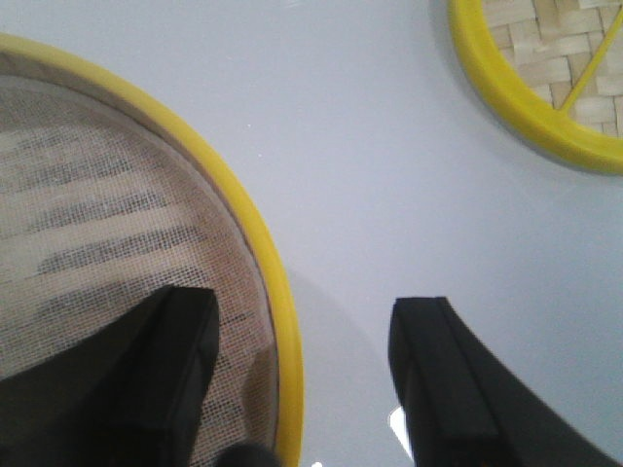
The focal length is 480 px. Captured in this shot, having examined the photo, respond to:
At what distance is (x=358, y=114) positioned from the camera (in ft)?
0.957

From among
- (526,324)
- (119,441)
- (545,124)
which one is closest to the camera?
(119,441)

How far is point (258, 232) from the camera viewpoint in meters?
0.179

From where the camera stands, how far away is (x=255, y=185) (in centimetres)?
26.9

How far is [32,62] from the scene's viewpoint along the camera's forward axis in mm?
184

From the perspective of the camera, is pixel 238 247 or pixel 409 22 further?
pixel 409 22

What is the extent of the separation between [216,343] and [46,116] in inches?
5.47

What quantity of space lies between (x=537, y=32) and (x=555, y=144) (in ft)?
0.228

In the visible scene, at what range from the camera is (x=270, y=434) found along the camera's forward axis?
167 mm

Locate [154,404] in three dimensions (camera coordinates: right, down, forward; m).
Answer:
(-0.025, 0.031, 0.077)

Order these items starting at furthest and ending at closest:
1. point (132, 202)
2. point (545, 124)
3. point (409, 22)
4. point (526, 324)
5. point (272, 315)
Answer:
point (409, 22), point (545, 124), point (526, 324), point (132, 202), point (272, 315)

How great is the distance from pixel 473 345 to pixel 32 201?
0.175 metres

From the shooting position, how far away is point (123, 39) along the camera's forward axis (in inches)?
11.17

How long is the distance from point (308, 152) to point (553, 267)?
0.158m

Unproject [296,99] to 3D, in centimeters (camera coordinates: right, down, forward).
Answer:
(-1.0, -6.8, 28.9)

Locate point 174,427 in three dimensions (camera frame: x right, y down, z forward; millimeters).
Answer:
(-22, 34, 76)

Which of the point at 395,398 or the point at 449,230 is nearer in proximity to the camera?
the point at 395,398

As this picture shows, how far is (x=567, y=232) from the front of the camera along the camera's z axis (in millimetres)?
288

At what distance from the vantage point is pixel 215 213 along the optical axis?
0.630ft

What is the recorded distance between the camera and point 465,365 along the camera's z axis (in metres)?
0.087

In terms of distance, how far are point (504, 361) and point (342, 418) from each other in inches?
3.70

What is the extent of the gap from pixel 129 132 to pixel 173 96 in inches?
3.54

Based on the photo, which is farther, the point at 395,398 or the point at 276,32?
the point at 276,32
